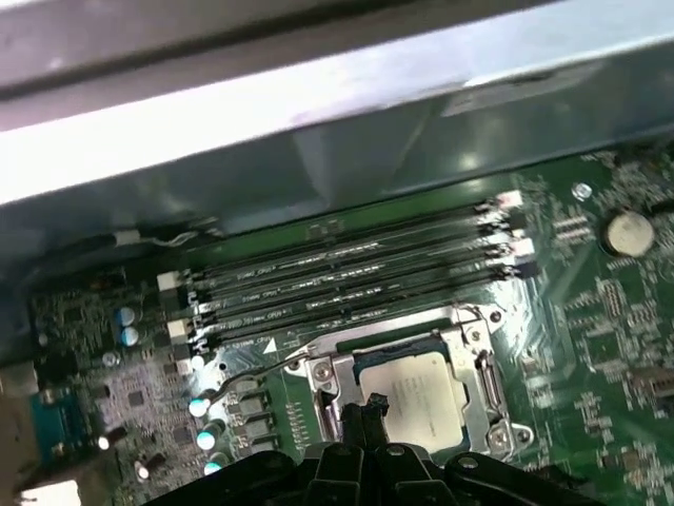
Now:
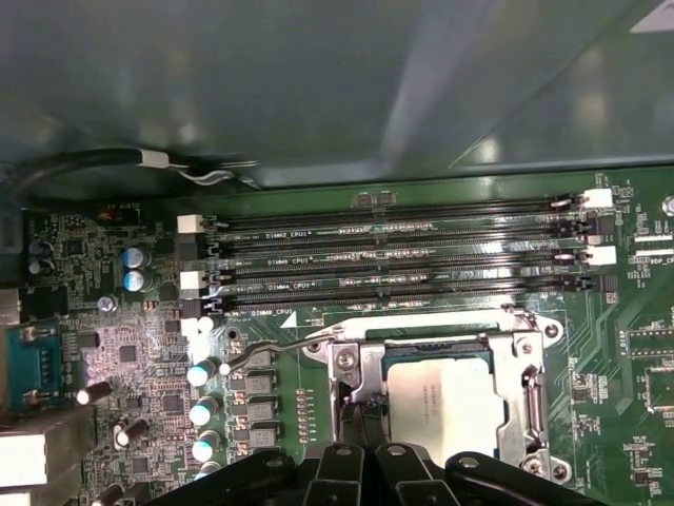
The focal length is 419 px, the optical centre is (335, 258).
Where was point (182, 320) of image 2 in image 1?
[177, 362]
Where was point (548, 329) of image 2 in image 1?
[492, 315]
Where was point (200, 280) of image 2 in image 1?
[185, 327]
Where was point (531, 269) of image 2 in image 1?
[467, 267]
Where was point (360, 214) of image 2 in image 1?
[315, 245]
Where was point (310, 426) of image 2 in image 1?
[303, 434]
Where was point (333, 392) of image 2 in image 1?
[316, 402]
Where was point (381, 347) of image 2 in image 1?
[351, 356]
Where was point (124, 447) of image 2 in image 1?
[146, 479]
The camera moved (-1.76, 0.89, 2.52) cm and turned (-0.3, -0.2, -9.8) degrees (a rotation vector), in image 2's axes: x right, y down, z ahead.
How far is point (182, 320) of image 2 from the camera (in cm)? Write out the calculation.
Same point in image 1: (177, 362)
Lens distortion: small
With the camera's turn undone = (177, 362) rotated by (0.3, 0.2, 9.8) degrees = (164, 331)
Shift in x = 164 − 182 = -18 px
Pixels from centre = 164 − 335 = -171 px
Depth = (focal length × move right − pixels from centre × move ahead) / shift = (419 × (-1.76) − (-171) × 2.52) / (-18) = (-737.44 − (-430.92)) / (-18) = -306.52 / (-18) = 17.0 cm
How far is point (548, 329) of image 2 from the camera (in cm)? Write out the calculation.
Same point in image 1: (492, 315)
Lens distortion: small
With the camera's turn undone = (492, 315) rotated by (0.3, 0.2, 9.8) degrees = (482, 339)
Shift in x = 482 − 548 = -66 px
Pixels from centre = 482 − 335 = 147 px
Depth = (focal length × move right − pixels from centre × move ahead) / shift = (419 × (-1.76) − 147 × 2.52) / (-66) = (-737.44 − 370.44) / (-66) = -1107.88 / (-66) = 16.8 cm
